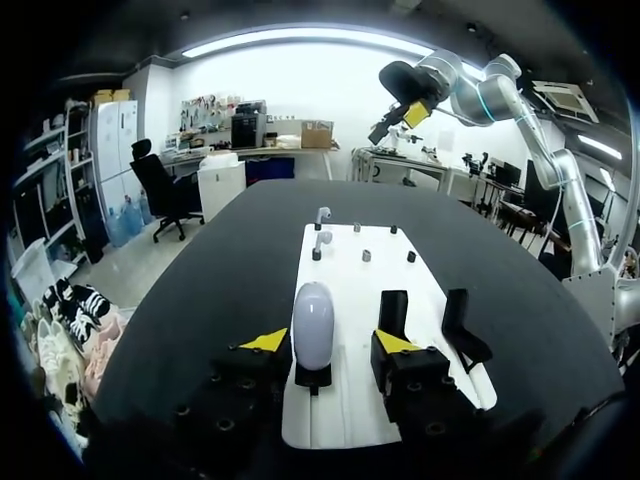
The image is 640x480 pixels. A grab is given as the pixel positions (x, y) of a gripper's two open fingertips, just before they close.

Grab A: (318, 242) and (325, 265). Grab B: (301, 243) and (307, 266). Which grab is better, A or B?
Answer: A

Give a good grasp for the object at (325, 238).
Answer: [[296, 252], [347, 252]]

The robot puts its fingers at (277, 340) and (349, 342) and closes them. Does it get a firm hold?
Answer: Yes

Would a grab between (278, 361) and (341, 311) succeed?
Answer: Yes

